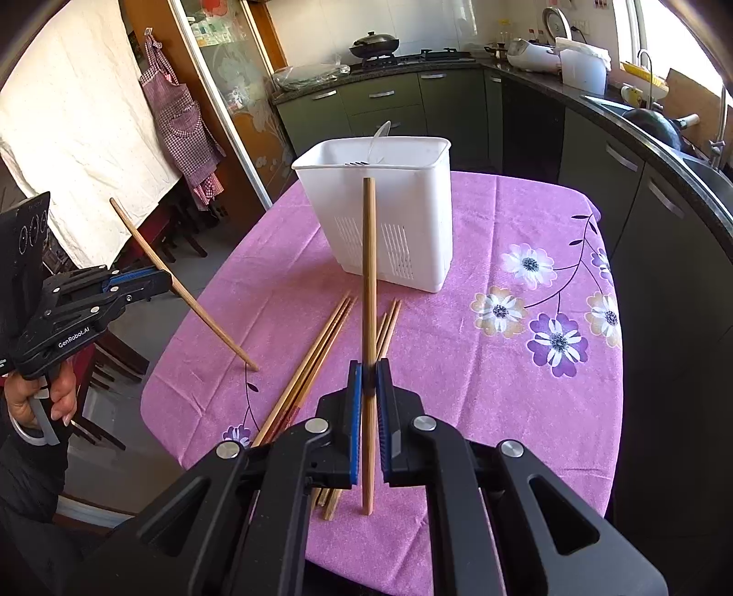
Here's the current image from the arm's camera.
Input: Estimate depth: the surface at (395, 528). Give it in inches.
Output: 7.0in.
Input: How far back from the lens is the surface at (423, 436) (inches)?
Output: 2.9in.
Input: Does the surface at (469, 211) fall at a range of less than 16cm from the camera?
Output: No.
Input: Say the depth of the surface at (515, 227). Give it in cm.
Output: 34.4cm.
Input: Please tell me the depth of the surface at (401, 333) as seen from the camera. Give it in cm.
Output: 29.2cm.
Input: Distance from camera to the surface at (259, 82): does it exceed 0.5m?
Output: Yes.
